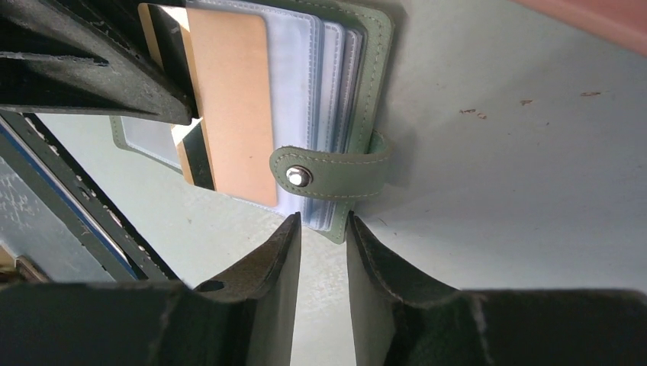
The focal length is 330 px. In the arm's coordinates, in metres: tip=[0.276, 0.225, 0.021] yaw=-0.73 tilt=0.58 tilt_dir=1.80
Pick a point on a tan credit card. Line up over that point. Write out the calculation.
Tan credit card: at (223, 37)
Where the gripper would land: (322, 220)
Gap right in the image ≈ -0.038 m
Gap up in the image ≈ 0.075 m
Image right, in the arm's axes = (cos(yaw), sin(yaw)) = (cos(-0.73), sin(-0.73)) = (0.745, -0.667)
Image up, in the arm's axes = (-sin(yaw), cos(yaw)) = (0.667, 0.745)
Move = gap right * image right + gap up * image up = -0.038 * (0.745, -0.667) + 0.075 * (0.667, 0.745) = (0.022, 0.081) m
Goal = tip + move = (0.276, 0.225) + (0.022, 0.081) = (0.298, 0.306) m
Distance to move = sqrt(0.022^2 + 0.081^2) = 0.084 m
Already lined up (within 0.02 m)? 0.084 >= 0.02, so no
